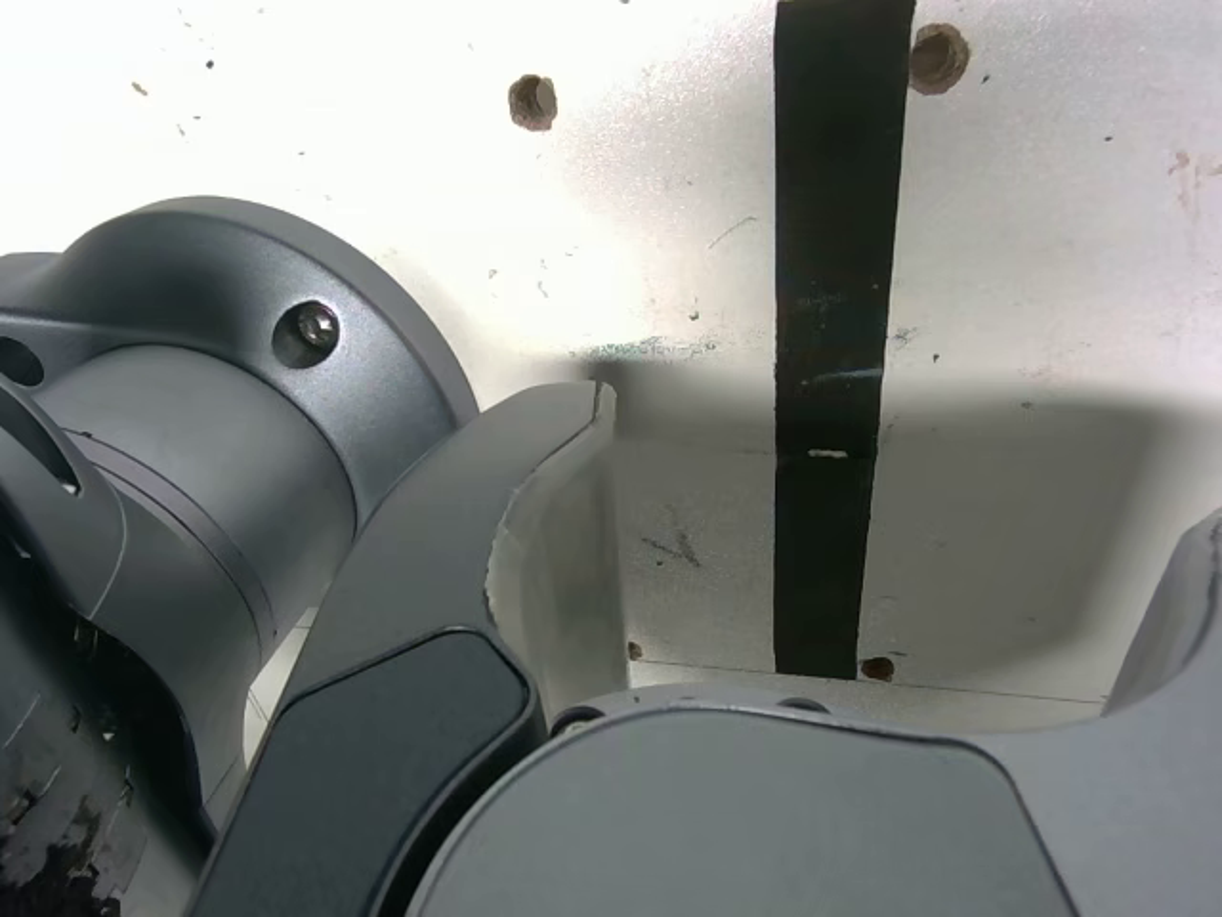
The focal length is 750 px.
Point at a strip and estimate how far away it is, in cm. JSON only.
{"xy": [839, 287], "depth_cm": 13.3}
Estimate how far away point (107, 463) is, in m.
0.115
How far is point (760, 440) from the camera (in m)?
0.154
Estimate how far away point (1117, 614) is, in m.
0.161
